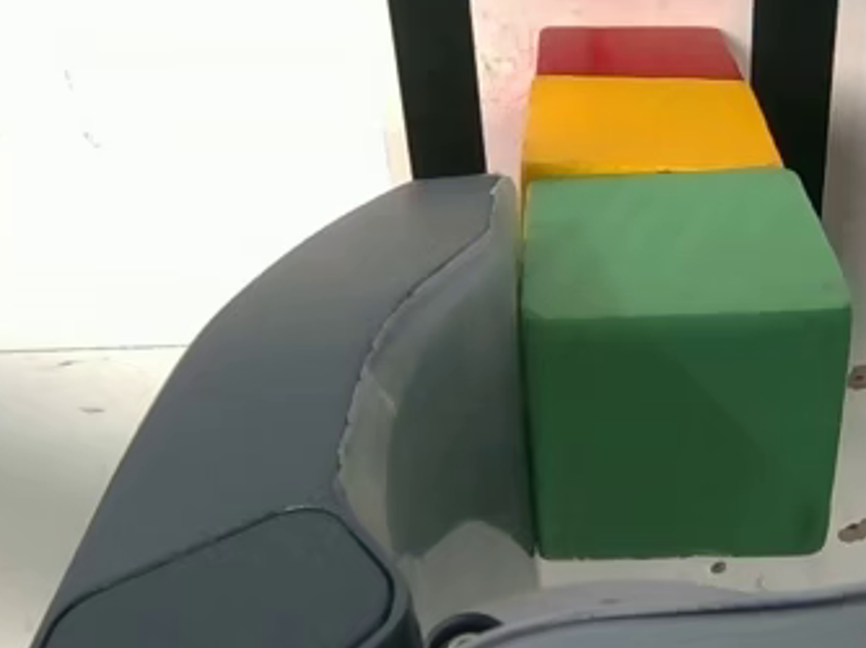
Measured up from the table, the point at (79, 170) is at 0mm.
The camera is 221mm above the table.
